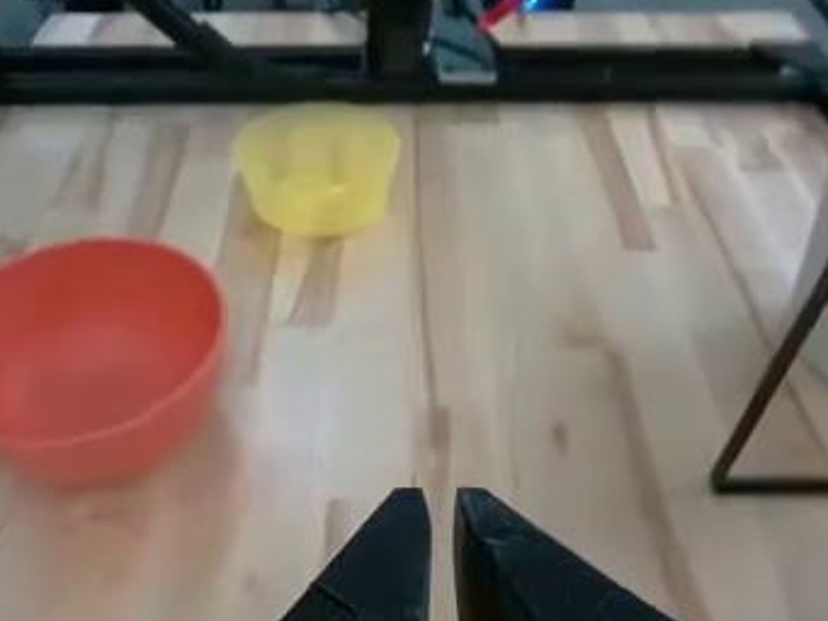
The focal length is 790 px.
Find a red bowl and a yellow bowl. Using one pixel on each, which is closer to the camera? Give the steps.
Red bowl: at (74, 343), depth ≈ 45.5 cm
Yellow bowl: at (316, 154), depth ≈ 60.8 cm
Depths: 45.5 < 60.8
Closer: red bowl
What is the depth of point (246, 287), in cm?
52.4
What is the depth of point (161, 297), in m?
0.447
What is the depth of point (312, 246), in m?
0.554
